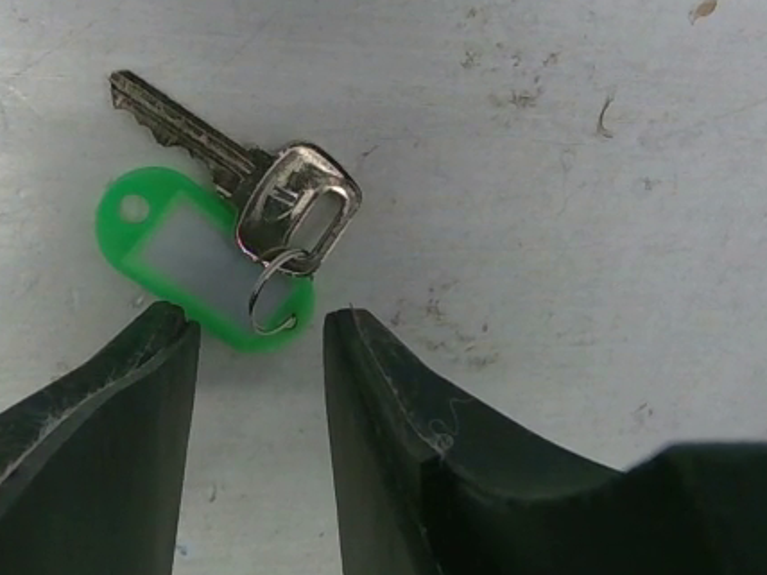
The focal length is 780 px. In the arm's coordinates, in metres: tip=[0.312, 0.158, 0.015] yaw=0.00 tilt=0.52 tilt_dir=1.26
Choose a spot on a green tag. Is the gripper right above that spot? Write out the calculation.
Green tag: at (163, 219)
Going straight down, the gripper lands at: (248, 295)
Error right in the image ≈ -0.017 m
Error up in the image ≈ 0.017 m
Image right, in the arm's axes = (cos(yaw), sin(yaw)) = (cos(0.00), sin(0.00)) = (1.000, 0.000)
Image up, in the arm's axes = (-sin(yaw), cos(yaw)) = (0.000, 1.000)
Move = error right · image right + error up · image up = -0.017 · (1.000, 0.000) + 0.017 · (0.000, 1.000) = (-0.017, 0.017) m
New position = tip + move = (0.312, 0.158) + (-0.017, 0.017) = (0.295, 0.175) m
Length of the move = √((-0.017)² + 0.017²) = 0.024 m
Lined up (within 0.02 m)? 0.024 ≥ 0.02, so no
